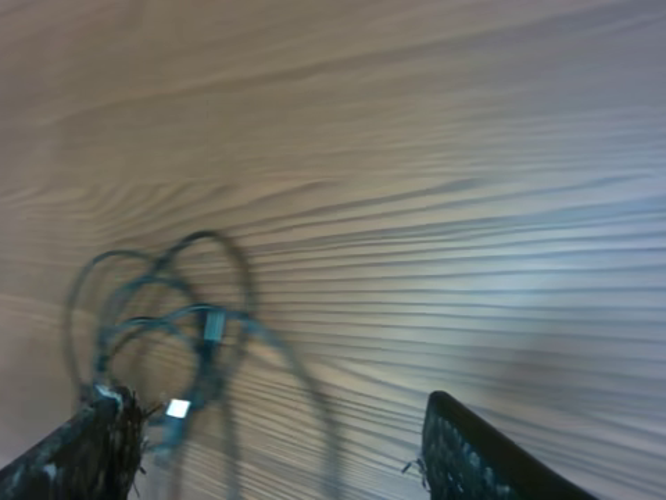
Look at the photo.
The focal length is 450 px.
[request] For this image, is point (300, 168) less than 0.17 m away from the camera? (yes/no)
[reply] No
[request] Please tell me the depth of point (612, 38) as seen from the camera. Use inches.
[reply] 10.2 in
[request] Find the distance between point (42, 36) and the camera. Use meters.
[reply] 0.529 m
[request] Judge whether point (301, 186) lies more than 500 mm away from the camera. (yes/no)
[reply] No
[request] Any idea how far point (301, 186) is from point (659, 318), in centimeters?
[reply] 21.9 cm
